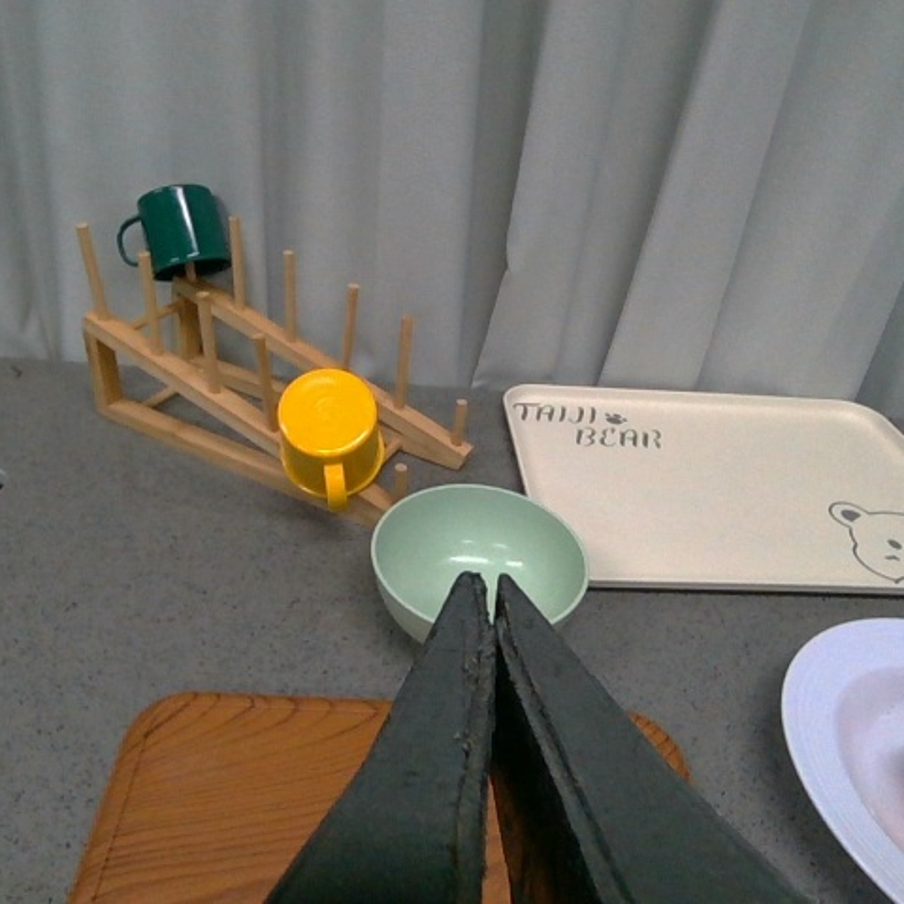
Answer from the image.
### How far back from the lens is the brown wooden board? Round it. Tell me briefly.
38 centimetres, roughly.

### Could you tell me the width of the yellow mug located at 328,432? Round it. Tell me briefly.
Somewhere near 7 centimetres.

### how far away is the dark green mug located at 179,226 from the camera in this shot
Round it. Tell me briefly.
Looks like 65 centimetres.

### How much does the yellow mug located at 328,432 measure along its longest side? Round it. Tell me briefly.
Around 10 centimetres long.

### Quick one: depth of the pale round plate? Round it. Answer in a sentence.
The depth is 43 centimetres.

